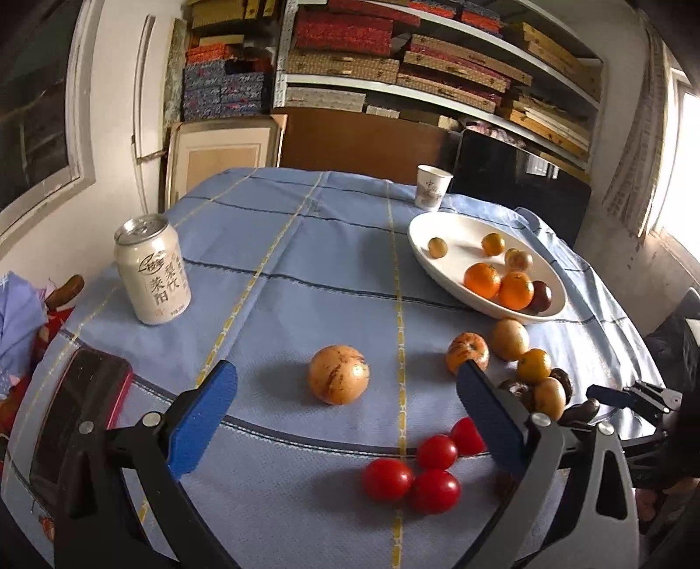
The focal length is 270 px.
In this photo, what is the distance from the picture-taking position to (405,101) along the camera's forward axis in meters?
1.149

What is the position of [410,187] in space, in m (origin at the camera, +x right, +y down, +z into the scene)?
(0.159, -0.250, 0.624)

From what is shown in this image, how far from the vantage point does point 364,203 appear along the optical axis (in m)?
0.507

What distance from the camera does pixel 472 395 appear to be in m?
0.088

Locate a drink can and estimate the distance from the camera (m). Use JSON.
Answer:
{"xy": [153, 276], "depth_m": 0.182}

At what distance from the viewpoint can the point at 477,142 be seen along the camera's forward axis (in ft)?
3.479

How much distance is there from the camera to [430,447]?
0.147 meters

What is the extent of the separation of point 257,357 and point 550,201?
1.666 meters

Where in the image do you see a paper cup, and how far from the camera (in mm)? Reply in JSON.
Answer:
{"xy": [432, 186], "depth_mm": 494}

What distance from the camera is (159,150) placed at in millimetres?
1081

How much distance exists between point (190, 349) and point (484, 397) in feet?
0.727

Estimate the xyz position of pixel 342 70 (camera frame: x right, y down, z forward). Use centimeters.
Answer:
(-1.8, -103.9, 97.2)

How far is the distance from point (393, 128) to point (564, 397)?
1.325 metres

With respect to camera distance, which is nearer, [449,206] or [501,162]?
[449,206]

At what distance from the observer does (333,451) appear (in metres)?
0.158

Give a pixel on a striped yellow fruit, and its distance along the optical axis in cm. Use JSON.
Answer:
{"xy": [339, 374], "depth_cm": 17.4}

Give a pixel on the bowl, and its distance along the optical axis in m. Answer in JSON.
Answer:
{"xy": [460, 237], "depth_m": 0.424}

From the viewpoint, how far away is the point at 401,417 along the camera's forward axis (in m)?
0.184

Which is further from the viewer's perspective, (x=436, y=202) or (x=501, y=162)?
(x=501, y=162)

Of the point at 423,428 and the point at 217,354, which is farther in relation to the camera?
the point at 217,354

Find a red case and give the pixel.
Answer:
(79,420)

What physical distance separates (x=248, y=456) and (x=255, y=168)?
0.636 metres
